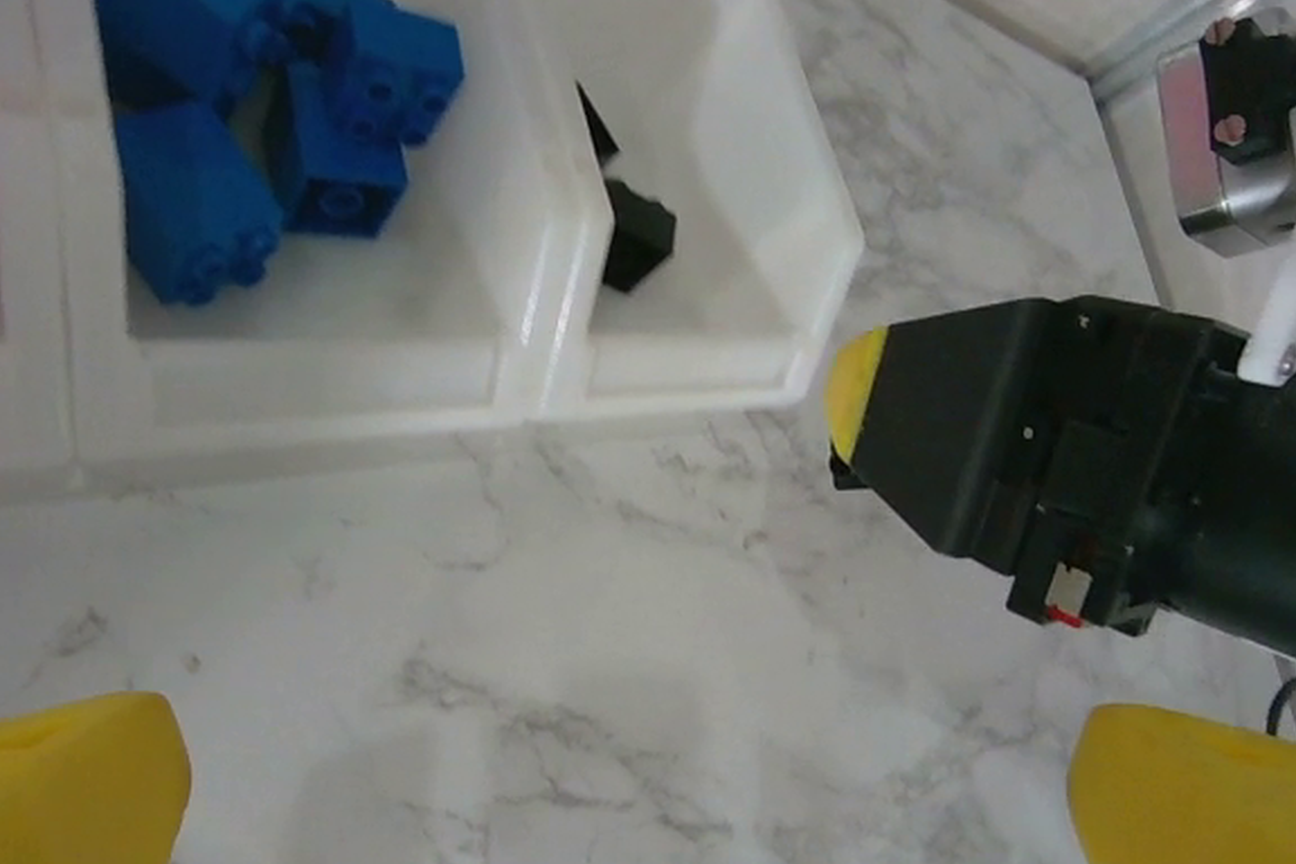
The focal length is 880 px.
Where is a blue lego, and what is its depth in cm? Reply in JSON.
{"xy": [203, 214], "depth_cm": 23.0}
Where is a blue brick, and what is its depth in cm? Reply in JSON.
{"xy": [392, 75], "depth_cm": 24.5}
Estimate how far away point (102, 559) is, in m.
0.22
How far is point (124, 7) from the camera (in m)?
0.22
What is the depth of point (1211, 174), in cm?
17.8
